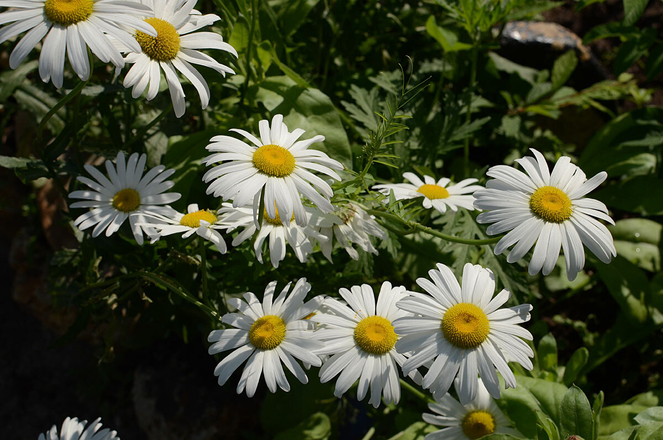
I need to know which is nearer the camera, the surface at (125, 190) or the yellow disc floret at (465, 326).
That's the yellow disc floret at (465, 326).
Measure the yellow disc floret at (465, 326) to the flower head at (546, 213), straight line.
Around 5.8 cm.
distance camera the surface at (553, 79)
Roughly 49.4 cm.
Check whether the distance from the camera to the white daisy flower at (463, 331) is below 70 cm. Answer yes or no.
Yes.
